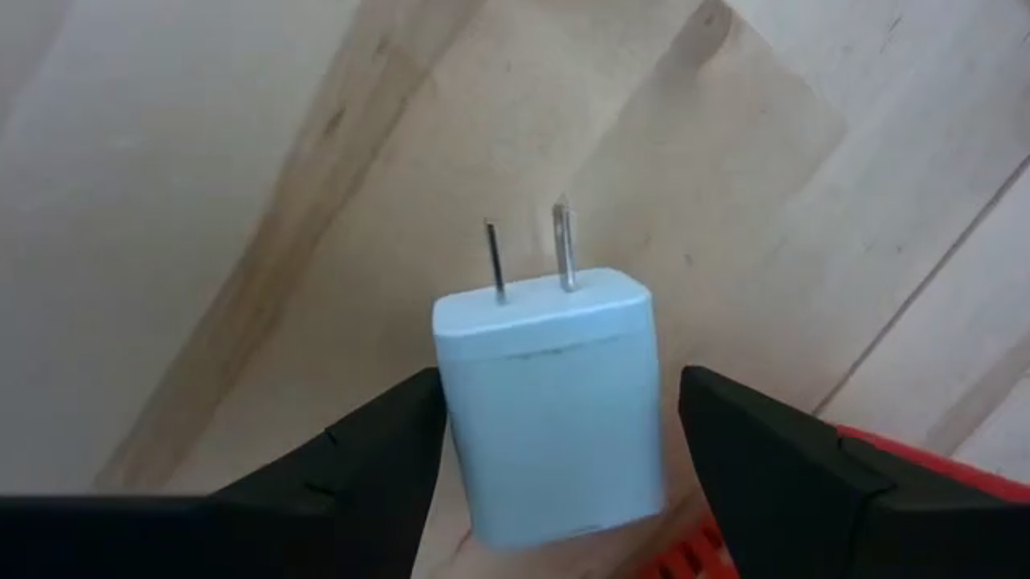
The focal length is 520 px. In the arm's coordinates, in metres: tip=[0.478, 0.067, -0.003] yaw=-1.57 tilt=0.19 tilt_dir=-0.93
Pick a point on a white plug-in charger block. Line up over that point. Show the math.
White plug-in charger block: pixel (551, 409)
Spot straight below the gripper: (567, 384)
Gap right in the picture ≈ -0.008 m
Gap up in the picture ≈ 0.004 m
Picture right, in the arm's axes = (cos(yaw), sin(yaw)) = (cos(-1.57), sin(-1.57)) = (0.001, -1.000)
Picture up, in the arm's axes = (-sin(yaw), cos(yaw)) = (1.000, 0.001)
Move = gap right · picture right + gap up · picture up = -0.008 · (0.001, -1.000) + 0.004 · (1.000, 0.001) = (0.004, 0.008) m
Target = tip + move = (0.478, 0.067) + (0.004, 0.008) = (0.482, 0.075) m
Distance to move = √(0.004² + 0.008²) = 0.009 m
Lined up before the move (within 0.02 m)? 0.009 < 0.02, so yes
